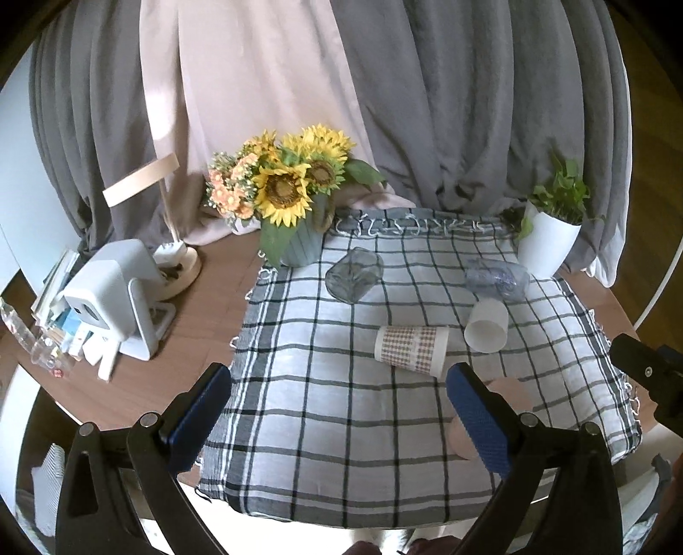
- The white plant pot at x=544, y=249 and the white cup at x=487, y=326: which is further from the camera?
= white plant pot
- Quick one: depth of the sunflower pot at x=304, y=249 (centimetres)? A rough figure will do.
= 51
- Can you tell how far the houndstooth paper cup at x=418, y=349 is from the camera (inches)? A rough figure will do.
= 12
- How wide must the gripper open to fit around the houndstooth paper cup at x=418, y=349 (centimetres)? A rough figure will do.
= 6
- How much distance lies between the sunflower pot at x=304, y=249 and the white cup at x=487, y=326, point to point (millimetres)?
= 360
